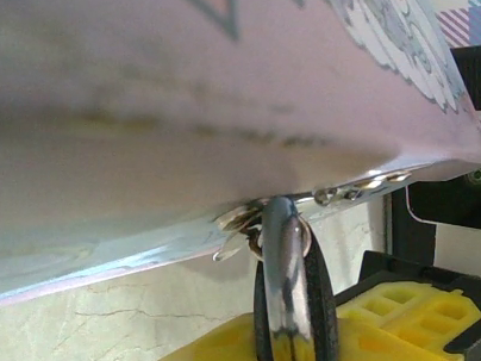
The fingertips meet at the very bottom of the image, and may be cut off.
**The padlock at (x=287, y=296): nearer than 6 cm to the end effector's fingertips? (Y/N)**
Y.

